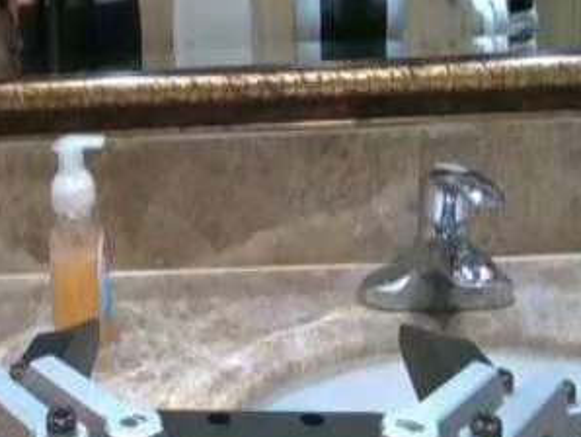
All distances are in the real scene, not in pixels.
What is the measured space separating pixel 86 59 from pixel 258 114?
964 millimetres

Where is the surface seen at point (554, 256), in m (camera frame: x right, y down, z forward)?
(0.245, 0.024, 0.632)

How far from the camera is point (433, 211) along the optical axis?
51.7cm

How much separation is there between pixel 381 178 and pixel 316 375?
16.4cm

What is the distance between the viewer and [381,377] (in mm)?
502

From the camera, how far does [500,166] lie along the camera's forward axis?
0.600 m

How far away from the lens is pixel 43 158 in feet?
1.850

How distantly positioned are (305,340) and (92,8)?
112.0 cm

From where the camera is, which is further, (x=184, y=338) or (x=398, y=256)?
(x=398, y=256)

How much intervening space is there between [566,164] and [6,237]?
1.712 ft

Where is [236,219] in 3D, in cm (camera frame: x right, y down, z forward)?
(-5.2, -0.1, 59.6)

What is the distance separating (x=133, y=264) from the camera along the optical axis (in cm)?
59.9

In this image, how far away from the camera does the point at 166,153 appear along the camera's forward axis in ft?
1.880

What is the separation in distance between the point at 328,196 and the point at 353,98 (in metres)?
0.072

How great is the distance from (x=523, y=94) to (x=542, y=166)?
0.056 metres

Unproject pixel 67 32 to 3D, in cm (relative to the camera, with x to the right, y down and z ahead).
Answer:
(-51.8, -32.3, 139.5)

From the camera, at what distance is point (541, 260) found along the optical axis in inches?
24.60

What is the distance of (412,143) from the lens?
1.928 ft

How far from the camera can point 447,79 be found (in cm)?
56.8
